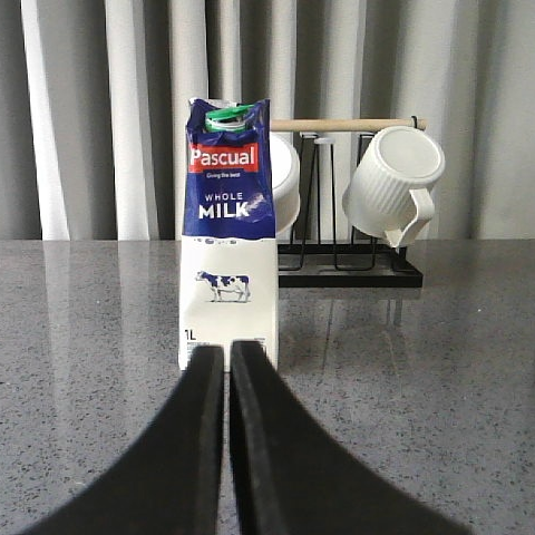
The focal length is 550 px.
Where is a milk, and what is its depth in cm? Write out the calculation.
Location: (227, 239)
Edges: (182, 234), (275, 234)
Apparent size = 275 − 182 = 93 px
Actual size ≈ 6.5 cm
Depth = focal length × actual size ÷ apparent size = 550 × 6.5 ÷ 93 = 38.4 cm
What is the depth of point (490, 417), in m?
0.364
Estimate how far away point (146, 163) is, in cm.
75.8
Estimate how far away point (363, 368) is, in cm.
42.7
